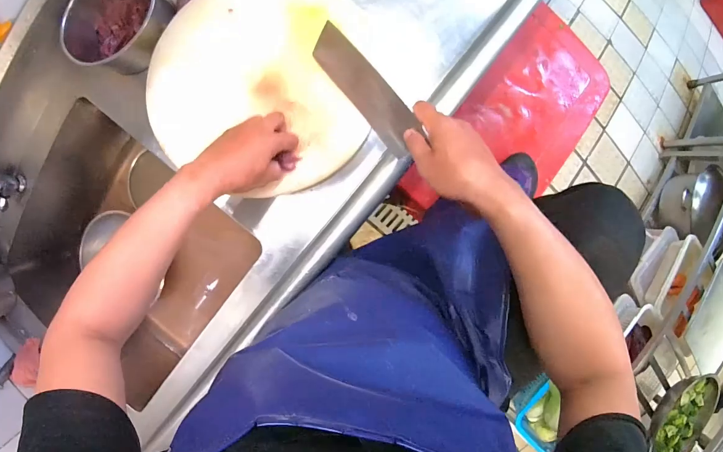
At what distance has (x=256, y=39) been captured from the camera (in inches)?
19.79

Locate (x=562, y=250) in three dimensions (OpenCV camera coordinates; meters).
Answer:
(0.197, 0.020, 0.335)

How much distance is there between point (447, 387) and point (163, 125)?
1.723 feet

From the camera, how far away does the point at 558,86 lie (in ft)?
2.80

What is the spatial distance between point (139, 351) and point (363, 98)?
0.83 m

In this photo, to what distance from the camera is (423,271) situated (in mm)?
530

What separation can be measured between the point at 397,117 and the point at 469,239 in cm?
18.5

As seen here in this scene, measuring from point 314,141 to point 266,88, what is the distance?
108 mm

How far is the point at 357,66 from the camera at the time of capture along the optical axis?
44.4 cm

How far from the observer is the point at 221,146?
0.43 metres

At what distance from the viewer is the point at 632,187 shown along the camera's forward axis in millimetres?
1425

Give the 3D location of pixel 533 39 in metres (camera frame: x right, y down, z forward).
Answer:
(0.460, -0.481, 0.830)

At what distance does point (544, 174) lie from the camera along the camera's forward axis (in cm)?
86.8

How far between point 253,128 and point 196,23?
0.22 metres

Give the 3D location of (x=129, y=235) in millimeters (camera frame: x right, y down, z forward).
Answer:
(-236, 7, 338)

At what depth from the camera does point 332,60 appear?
0.47 meters

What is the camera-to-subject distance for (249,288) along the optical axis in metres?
0.65
